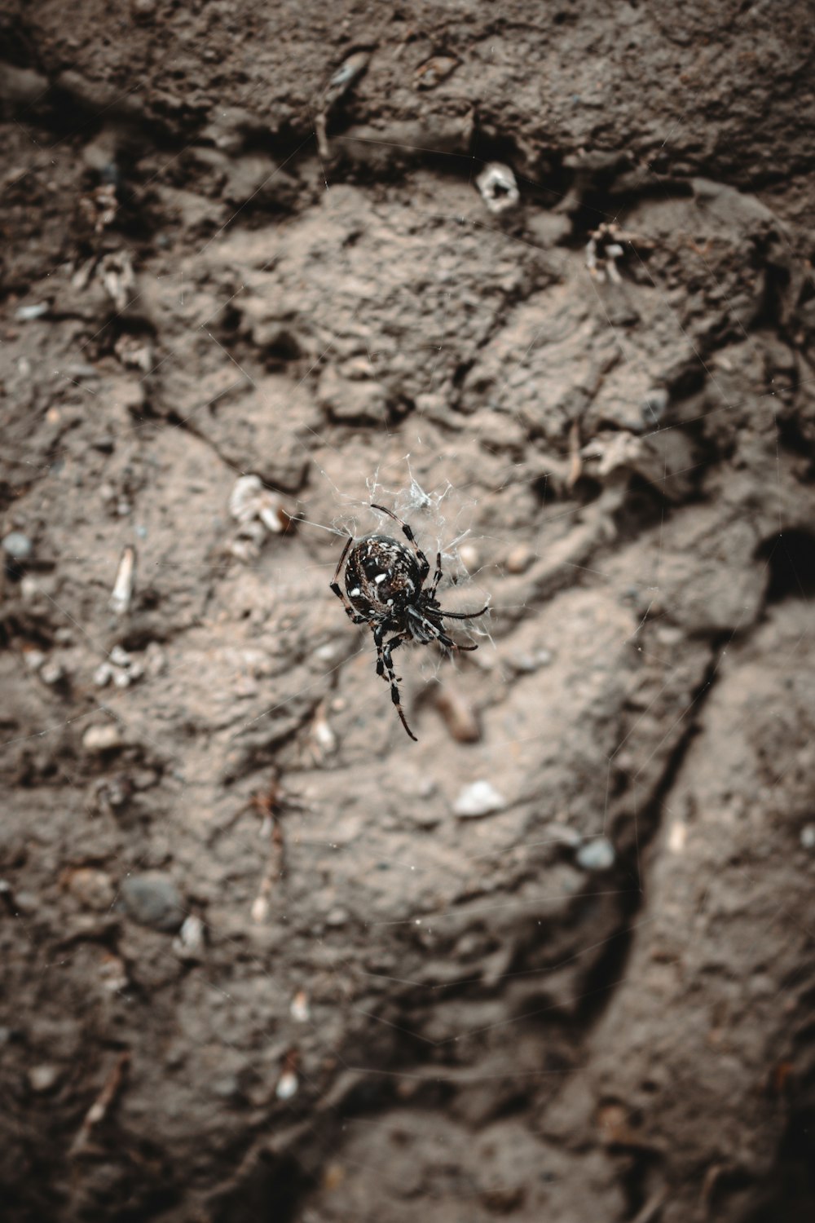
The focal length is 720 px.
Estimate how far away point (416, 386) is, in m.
0.111
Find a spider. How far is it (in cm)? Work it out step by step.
Location: (394, 598)
Edges: (372, 505), (416, 740)
Size in pixels = √((416 - 372)² + (740 - 505)²) = 239 px
True size ≈ 3.7 cm
Depth = focal length × true size / size in pixels = 720 × 3.7 / 239 = 11.1 cm
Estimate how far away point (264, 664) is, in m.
0.112
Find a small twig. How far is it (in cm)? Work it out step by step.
Location: (102, 1103)
Edges: (73, 1154), (129, 1052)
Size in pixels = √((129 - 73)² + (1154 - 1052)²) = 116 px
True size ≈ 1.8 cm
Depth = focal length × true size / size in pixels = 720 × 1.8 / 116 = 11.2 cm
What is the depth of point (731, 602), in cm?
11.6
